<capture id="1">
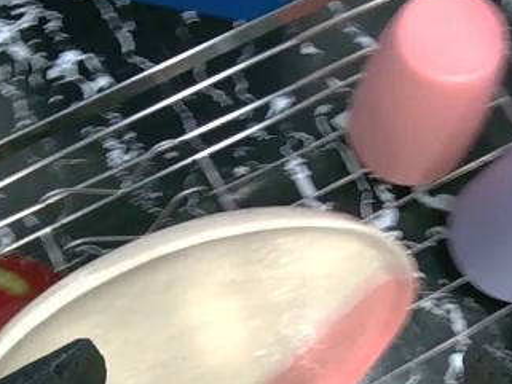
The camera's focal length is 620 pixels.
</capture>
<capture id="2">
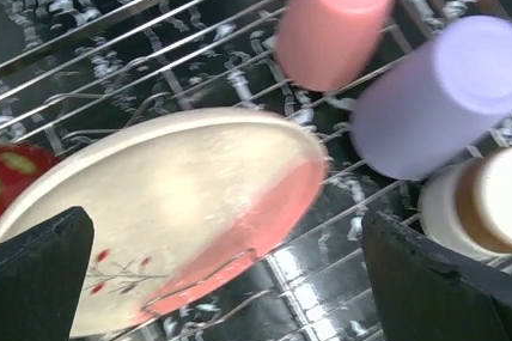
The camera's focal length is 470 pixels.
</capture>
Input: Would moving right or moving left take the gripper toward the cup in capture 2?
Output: right
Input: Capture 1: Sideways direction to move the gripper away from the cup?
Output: left
